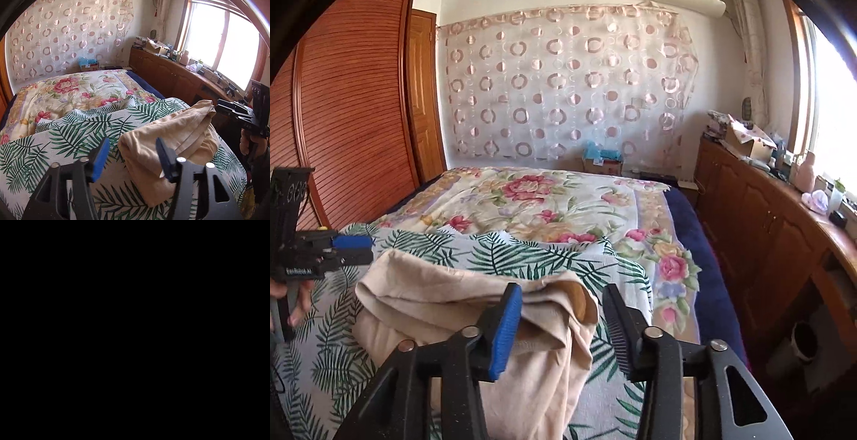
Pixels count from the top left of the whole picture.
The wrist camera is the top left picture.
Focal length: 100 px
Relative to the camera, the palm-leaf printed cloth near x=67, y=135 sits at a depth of 18 centimetres.
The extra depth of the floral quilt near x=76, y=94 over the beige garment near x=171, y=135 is 53 centimetres.
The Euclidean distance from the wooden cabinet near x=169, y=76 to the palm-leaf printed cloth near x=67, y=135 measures 140 centimetres.
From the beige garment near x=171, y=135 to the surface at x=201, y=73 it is 144 centimetres.
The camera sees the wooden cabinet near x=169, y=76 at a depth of 133 centimetres.
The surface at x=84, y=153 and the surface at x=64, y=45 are 174 centimetres apart.
